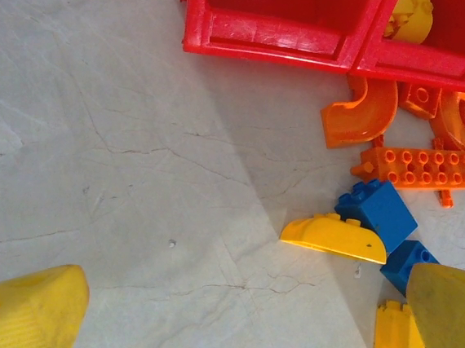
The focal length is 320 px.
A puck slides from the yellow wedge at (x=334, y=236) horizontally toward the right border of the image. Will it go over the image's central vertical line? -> No
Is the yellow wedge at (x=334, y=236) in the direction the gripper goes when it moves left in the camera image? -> No
